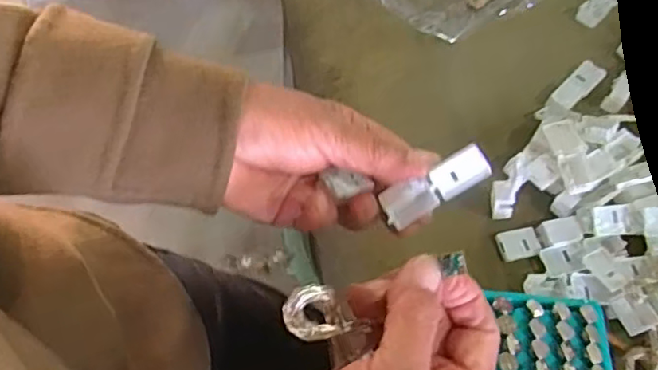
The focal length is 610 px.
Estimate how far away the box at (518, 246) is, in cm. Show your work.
Endpoints: (498, 249), (538, 239)
Real size ≈ 2.7 cm
Apparent size = sqrt((538 - 498)^2 + (249 - 239)^2) = 41 px
Distance = focal length * real size / apparent size = 610 * 2.7 / 41 = 40.2 cm
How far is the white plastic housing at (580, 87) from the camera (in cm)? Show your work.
Endpoints: (548, 104), (591, 61)
Real size ≈ 4.6 cm
Apparent size = sqrt((591 - 548)^2 + (104 - 61)^2) = 61 px
Distance = focal length * real size / apparent size = 610 * 4.6 / 61 = 46.0 cm
